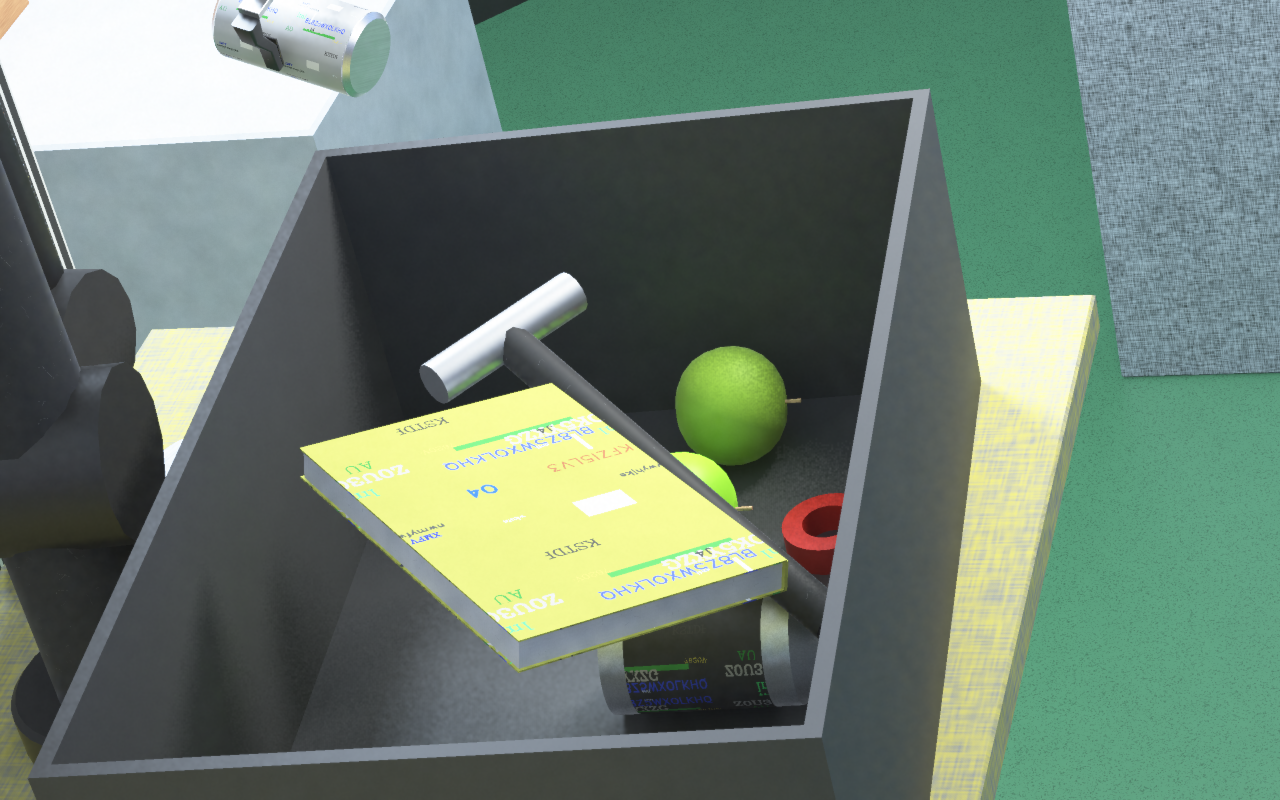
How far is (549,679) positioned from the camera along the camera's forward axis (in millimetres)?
1917

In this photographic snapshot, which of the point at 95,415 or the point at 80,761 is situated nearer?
the point at 80,761

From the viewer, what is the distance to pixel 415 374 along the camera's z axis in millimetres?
2144

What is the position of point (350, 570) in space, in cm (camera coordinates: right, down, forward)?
(-18.4, 10.8, 203.9)

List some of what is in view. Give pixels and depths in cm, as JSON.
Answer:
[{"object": "book", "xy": [541, 525], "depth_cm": 173.2}]

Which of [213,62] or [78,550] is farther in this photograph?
[213,62]

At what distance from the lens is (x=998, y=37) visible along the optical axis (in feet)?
13.848

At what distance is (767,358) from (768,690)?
334 millimetres

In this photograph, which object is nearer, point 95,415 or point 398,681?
point 95,415

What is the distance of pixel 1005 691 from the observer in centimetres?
183.1

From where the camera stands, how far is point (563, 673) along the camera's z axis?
6.296 ft

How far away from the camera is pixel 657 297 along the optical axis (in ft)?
6.814

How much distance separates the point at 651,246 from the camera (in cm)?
205.5

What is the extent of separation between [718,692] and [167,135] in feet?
3.943

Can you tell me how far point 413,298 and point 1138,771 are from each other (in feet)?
3.809

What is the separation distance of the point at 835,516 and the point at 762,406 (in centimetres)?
9.0

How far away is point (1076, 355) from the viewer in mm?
2088

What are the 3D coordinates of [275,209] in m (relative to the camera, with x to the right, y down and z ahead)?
(-0.326, -0.170, 2.867)
